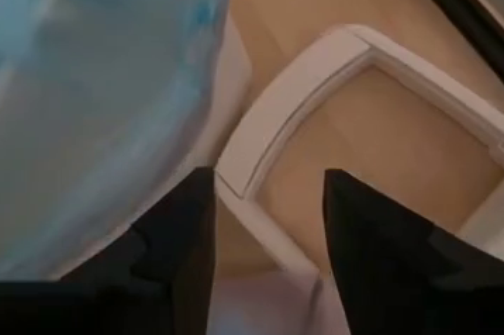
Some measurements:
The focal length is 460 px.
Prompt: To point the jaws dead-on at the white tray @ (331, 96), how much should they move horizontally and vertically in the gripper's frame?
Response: Right 83mm, down 71mm

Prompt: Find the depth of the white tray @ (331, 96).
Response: About 394mm

